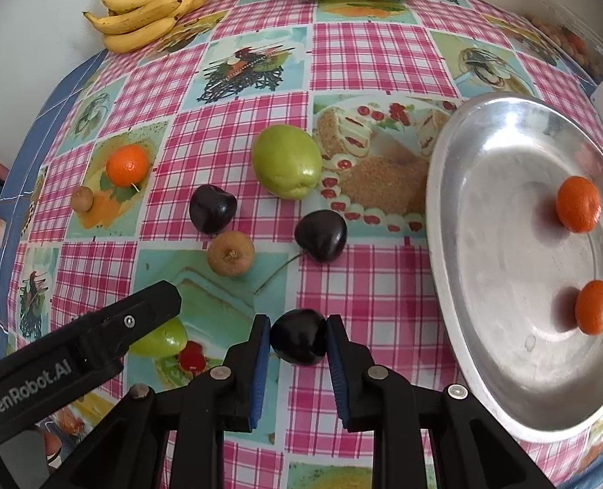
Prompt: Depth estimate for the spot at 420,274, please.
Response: Approximately 13.5 centimetres.

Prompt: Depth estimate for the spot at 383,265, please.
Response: Approximately 14.0 centimetres.

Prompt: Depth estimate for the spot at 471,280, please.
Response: Approximately 12.8 centimetres.

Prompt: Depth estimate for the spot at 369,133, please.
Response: Approximately 16.6 centimetres.

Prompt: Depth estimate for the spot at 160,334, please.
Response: Approximately 12.1 centimetres.

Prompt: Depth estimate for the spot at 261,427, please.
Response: Approximately 12.3 centimetres.

